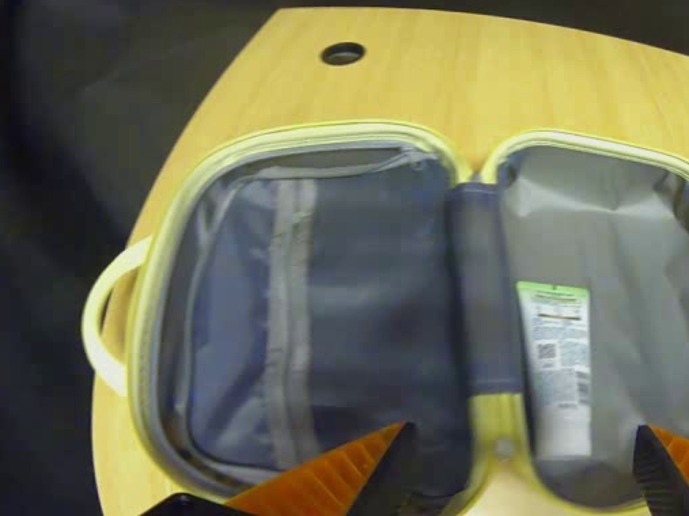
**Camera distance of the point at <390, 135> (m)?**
0.325 metres.

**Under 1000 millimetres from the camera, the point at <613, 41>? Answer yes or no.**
Yes.

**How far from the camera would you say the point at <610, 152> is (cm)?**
28.5 centimetres.

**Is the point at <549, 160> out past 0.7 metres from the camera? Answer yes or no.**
No.

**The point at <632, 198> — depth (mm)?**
304 millimetres.

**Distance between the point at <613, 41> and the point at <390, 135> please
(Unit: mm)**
422 millimetres.

